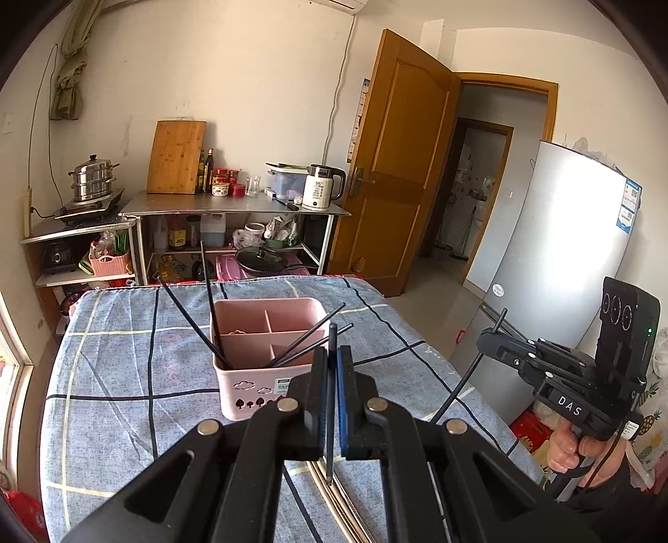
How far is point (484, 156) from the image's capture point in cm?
269.9

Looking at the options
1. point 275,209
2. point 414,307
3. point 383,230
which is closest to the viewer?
point 275,209

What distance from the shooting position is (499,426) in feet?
1.155

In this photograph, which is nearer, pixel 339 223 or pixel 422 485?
pixel 422 485

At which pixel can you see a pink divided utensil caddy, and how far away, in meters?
(267,376), 0.281 meters

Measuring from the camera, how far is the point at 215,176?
1.291 m

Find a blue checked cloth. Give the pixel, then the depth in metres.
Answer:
(125, 376), 0.292 metres

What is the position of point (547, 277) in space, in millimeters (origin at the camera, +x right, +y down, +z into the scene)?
(829, -36, 723)

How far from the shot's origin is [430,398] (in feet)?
1.322

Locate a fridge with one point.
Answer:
(555,259)

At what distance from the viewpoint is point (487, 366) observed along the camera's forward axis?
3.263ft

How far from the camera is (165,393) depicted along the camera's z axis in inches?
11.92

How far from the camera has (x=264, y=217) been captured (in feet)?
5.335

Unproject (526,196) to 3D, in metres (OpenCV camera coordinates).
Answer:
(0.779, -0.358, 0.752)

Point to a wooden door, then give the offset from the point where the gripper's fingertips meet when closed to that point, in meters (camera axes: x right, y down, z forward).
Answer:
(400, 166), offset (0.459, -0.820, 1.374)

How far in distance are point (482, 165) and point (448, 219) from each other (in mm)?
993

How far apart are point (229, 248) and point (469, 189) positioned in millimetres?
3499

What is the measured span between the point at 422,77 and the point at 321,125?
776mm

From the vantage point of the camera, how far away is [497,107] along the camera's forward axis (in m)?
1.928

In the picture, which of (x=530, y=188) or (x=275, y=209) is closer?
(x=530, y=188)

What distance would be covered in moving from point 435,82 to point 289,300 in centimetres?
183.5
